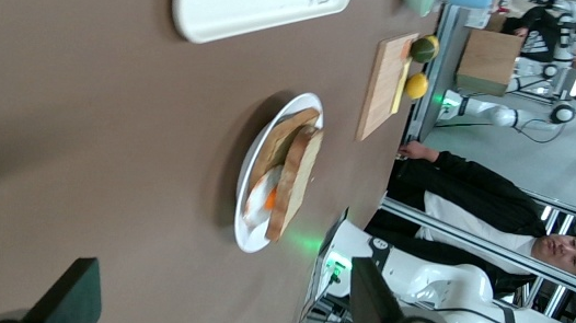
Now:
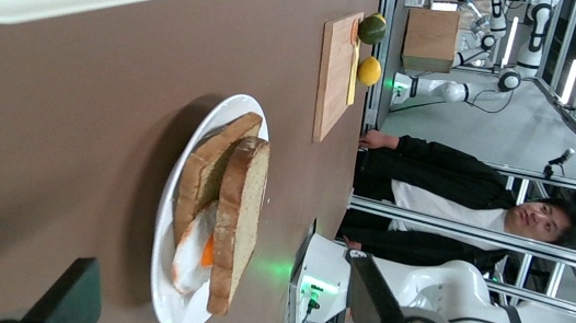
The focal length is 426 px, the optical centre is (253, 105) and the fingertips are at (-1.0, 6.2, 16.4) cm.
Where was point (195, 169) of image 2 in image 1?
[272, 139]
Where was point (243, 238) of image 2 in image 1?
[296, 194]
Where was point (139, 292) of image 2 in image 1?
[224, 218]
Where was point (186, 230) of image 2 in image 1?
[259, 180]
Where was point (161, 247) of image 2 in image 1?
[244, 188]
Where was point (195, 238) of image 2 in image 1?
[264, 187]
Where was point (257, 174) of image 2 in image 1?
[312, 151]
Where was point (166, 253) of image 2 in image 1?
[244, 193]
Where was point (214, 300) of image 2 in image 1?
[270, 231]
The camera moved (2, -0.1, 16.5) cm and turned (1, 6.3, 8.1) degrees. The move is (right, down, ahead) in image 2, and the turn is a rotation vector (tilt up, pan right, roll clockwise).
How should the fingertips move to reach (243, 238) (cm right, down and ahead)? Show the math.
Match in image 1: (296, 194)
Lens distortion: small
With the camera's turn undone = (296, 194) rotated by (-1, -6.3, -8.1) degrees = (262, 198)
Parallax in y = 198 - 238 = -40 px
Pixels from centre = 198 - 105 = 93 px
Depth = (focal length * move down - pixels from centre * move ahead) / parallax = (426 * (-0.1) - 93 * 16.5) / (-40) = (-42.6 - 1534.5) / (-40) = -1577.1 / (-40) = 39.4 cm
Right of the camera = (x - centre x) * depth / focal length = (243 - 253) * 39.4 / 426 = -0.9 cm
Down from the camera = (y - centre y) * depth / focal length = (238 - 105) * 39.4 / 426 = 12.3 cm
From the fingertips = (right, down, depth) - fingertips = (-0.9, 12.3, 39.4) - (-1.0, 6.2, 16.4) = (0.1, 6.1, 23.0) cm
Between the fingers? no
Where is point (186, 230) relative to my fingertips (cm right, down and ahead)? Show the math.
Match in image 1: (259, 180)
Lens distortion: small
With the camera's turn undone = (259, 180) rotated by (-1, -6.3, -8.1) degrees = (223, 190)
Parallax in y = 190 - 230 = -40 px
Pixels from centre = 190 - 105 = 85 px
Depth = (focal length * move down - pixels from centre * move ahead) / parallax = (426 * (-0.1) - 85 * 16.5) / (-40) = (-42.6 - 1402.5) / (-40) = -1445.1 / (-40) = 36.1 cm
Right of the camera = (x - centre x) * depth / focal length = (186 - 253) * 36.1 / 426 = -5.7 cm
Down from the camera = (y - centre y) * depth / focal length = (230 - 105) * 36.1 / 426 = 10.6 cm
From the fingertips = (right, down, depth) - fingertips = (-5.7, 10.6, 36.1) - (-1.0, 6.2, 16.4) = (-4.7, 4.4, 19.7) cm
Between the fingers? no
